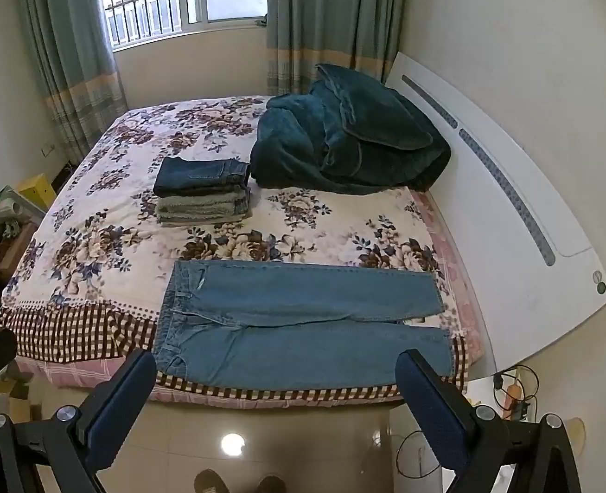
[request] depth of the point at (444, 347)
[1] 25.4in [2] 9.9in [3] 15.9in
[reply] [1]
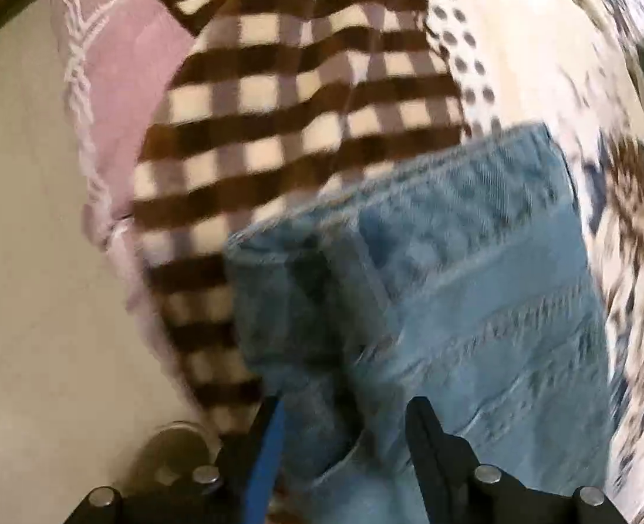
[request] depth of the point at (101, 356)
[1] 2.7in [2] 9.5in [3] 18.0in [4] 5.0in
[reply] [3]
